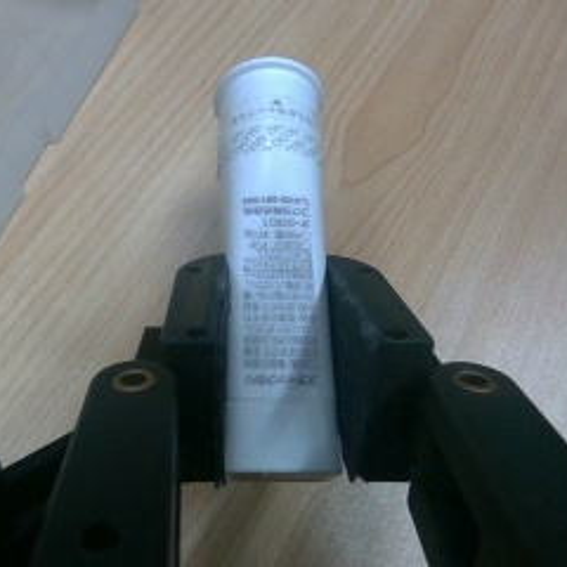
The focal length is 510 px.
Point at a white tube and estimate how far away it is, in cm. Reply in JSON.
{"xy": [279, 381], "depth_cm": 8.7}
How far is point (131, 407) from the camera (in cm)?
6.8
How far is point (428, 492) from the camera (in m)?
0.07
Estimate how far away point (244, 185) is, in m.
0.10
